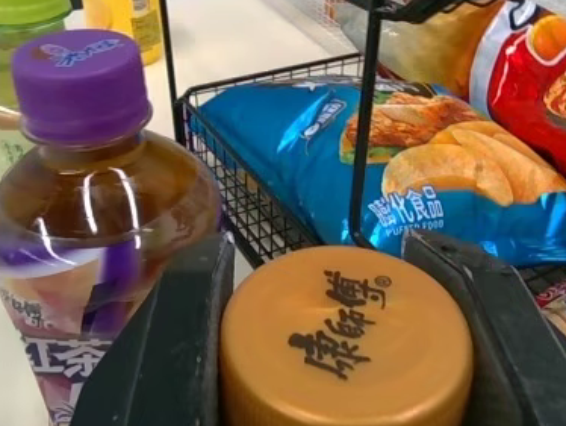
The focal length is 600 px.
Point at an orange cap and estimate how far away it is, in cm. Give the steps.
Pixel: (347, 347)
Edges: (221, 393), (468, 393)
Span in pixels = 468 - 221 = 247 px
Physical span ≈ 2.7 cm
Distance = focal length × physical span / span in pixels = 600 × 2.7 / 247 = 6.6 cm
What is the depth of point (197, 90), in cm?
34.4
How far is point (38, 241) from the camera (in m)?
0.142
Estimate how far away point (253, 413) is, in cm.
6.2
